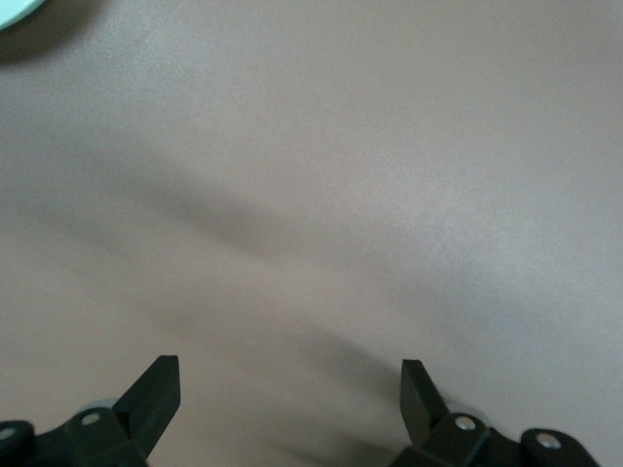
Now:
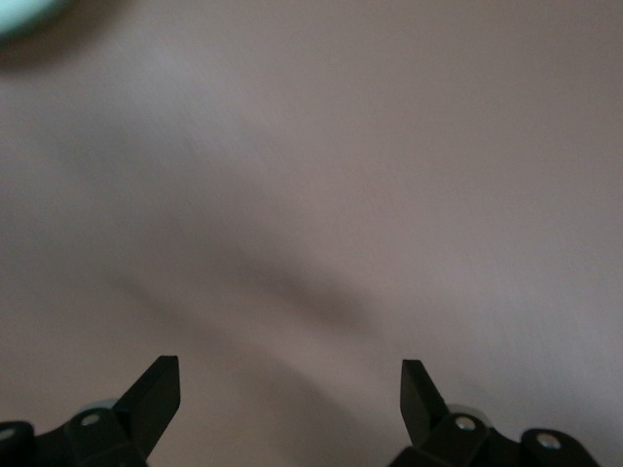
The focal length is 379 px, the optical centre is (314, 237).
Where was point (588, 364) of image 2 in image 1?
[507, 282]
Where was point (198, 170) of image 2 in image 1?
[206, 159]
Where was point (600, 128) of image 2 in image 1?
[521, 111]
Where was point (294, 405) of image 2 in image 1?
[302, 334]
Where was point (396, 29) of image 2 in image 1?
[367, 29]
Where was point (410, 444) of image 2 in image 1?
on the gripper
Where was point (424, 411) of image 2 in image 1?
on the gripper
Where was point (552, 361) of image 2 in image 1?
[484, 283]
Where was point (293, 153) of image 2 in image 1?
[287, 140]
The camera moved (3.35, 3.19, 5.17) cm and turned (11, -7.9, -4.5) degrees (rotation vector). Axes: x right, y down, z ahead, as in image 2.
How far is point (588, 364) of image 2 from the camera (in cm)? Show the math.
Match in image 1: (507, 282)
Lens distortion: small
Without the rotation = (507, 282) rotated by (-11, 7.9, 4.5) degrees = (582, 386)
Disparity in y = 386 - 364 = 22 px
Pixels from centre = 386 - 237 = 149 px
Depth = (focal length · move down - pixels from centre · move ahead) / disparity = (379 · 3.19 - 149 · 5.17) / 22 = (1209.01 - 770.33) / 22 = 438.68 / 22 = 19.9 cm
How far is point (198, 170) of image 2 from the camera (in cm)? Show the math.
Match in image 1: (206, 159)
Lens distortion: small
Without the rotation = (206, 159) rotated by (-11, 7.9, 4.5) degrees = (266, 228)
Disparity in x = 266 - 198 = 68 px
Pixels from centre = 266 - 314 = -48 px
Depth = (focal length · move right - pixels from centre · move ahead) / disparity = (379 · 3.35 - (-48) · 5.17) / 68 = (1269.65 - (-248.16)) / 68 = 1517.81 / 68 = 22.3 cm
